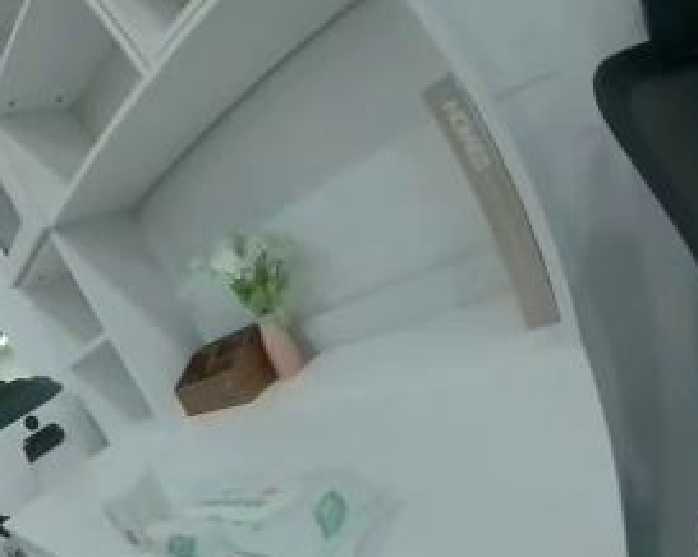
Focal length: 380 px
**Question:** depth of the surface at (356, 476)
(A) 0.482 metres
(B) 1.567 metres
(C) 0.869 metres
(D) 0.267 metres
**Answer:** D

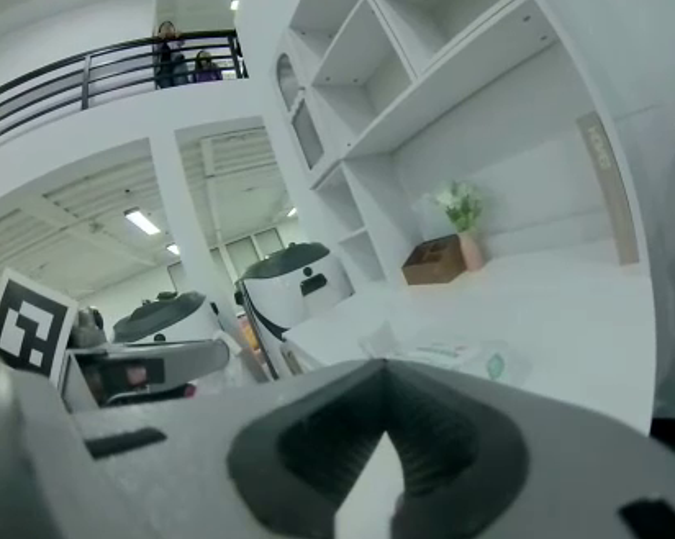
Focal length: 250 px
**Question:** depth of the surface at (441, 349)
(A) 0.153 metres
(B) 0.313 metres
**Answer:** B

